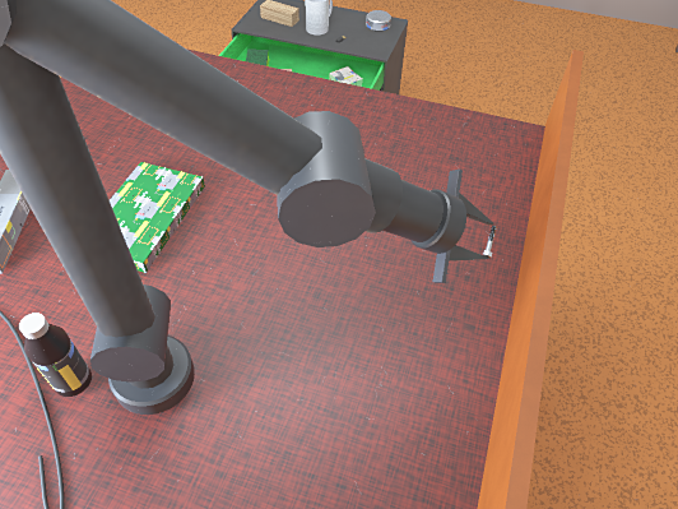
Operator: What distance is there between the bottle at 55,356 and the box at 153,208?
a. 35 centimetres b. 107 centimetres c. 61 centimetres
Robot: a.
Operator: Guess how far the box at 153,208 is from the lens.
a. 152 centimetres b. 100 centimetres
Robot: b.
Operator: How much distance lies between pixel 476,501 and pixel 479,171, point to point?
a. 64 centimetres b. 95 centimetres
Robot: a.
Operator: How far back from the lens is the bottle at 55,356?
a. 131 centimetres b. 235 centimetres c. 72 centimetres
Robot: c.
